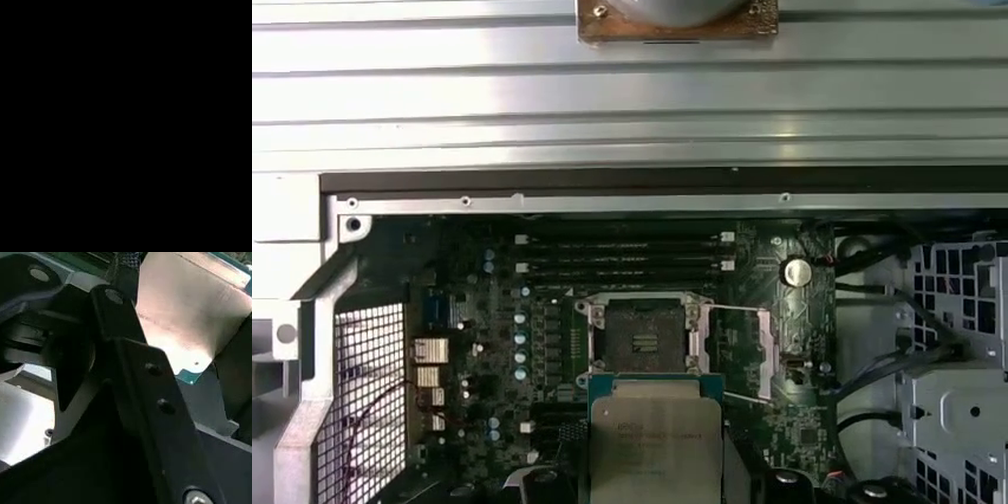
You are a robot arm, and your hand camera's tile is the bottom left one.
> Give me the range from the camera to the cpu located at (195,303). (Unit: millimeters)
143 mm
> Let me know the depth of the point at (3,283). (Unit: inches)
3.8 in
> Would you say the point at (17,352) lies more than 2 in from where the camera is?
yes
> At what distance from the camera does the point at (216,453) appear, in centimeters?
8.5 cm
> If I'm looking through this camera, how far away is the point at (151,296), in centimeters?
14.2 cm
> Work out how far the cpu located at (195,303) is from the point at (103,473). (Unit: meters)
0.087 m
